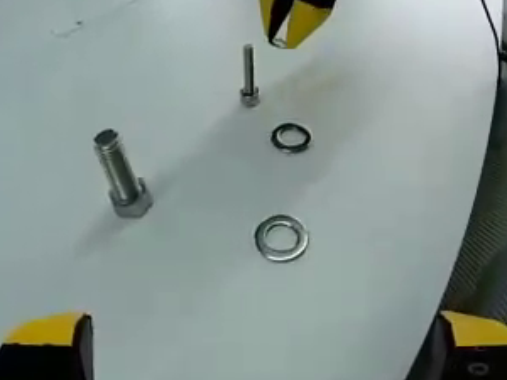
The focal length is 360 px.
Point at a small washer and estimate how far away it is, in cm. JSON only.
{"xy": [276, 223], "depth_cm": 24.8}
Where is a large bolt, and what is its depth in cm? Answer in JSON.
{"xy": [129, 195], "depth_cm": 24.3}
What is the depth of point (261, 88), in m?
0.361
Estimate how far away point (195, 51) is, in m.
0.419
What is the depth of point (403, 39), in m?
0.455
